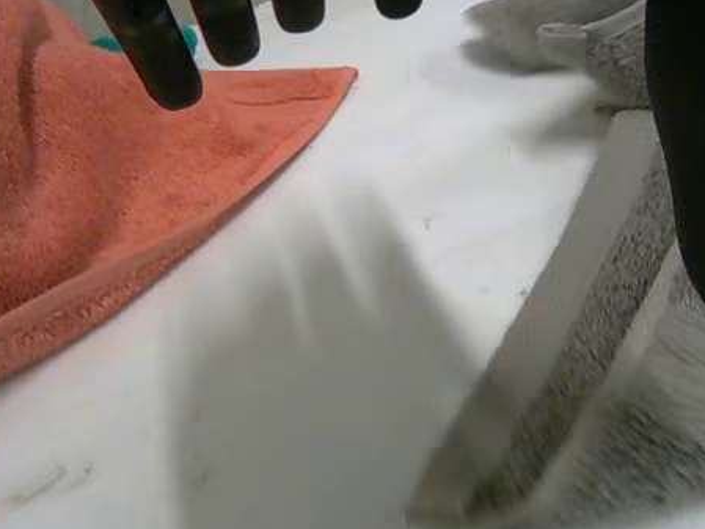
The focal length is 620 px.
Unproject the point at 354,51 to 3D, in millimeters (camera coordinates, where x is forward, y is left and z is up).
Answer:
(434, -1, 153)

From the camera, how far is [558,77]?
0.315 m

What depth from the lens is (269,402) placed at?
19.3 centimetres

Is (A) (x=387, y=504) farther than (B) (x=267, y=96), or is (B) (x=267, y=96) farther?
(B) (x=267, y=96)

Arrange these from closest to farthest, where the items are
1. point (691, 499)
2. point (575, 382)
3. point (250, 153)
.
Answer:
point (691, 499) < point (575, 382) < point (250, 153)

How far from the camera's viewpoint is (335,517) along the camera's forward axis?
0.511ft

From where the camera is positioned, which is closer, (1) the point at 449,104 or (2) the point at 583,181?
(2) the point at 583,181

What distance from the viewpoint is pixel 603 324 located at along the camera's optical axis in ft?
0.564

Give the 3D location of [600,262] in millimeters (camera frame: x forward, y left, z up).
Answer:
(191, -79, 0)

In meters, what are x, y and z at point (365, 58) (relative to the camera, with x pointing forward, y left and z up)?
(0.415, -0.009, 0.141)

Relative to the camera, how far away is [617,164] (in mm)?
230

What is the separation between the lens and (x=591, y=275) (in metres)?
0.189

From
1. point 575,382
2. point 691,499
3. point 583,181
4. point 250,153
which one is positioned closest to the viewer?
point 691,499

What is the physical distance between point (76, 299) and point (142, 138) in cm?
10.9

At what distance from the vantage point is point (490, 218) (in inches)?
9.18

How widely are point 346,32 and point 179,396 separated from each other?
1.179 ft

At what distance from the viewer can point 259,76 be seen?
15.89 inches

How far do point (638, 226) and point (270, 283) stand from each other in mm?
135

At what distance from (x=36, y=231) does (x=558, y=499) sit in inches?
8.59

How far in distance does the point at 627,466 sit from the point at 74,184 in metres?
0.246

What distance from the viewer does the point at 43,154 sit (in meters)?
0.278

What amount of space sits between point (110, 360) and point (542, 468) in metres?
0.154

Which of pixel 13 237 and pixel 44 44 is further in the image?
pixel 44 44
